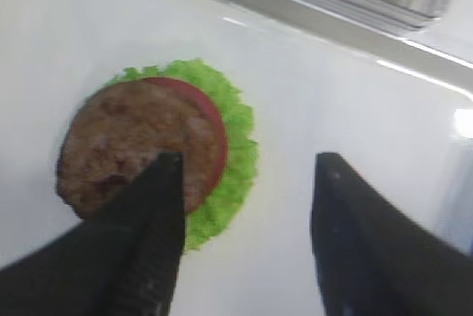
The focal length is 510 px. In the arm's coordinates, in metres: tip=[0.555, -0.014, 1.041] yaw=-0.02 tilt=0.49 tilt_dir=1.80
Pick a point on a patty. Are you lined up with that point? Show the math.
Patty: at (133, 121)
Spot straight below the gripper: (288, 166)
Error right in the picture ≈ -0.091 m
Error up in the picture ≈ 0.027 m
Picture right, in the arm's axes = (cos(yaw), sin(yaw)) = (cos(-0.02), sin(-0.02)) = (1.000, -0.020)
Picture up, in the arm's axes = (-sin(yaw), cos(yaw)) = (0.020, 1.000)
Move = error right × picture right + error up × picture up = -0.091 × (1.000, -0.020) + 0.027 × (0.020, 1.000) = (-0.090, 0.029) m
Target = tip + move = (0.555, -0.014) + (-0.090, 0.029) = (0.465, 0.015) m
Distance to move = √((-0.090)² + 0.029²) = 0.095 m
Lined up (within 0.02 m)? 0.095 ≥ 0.02, so no
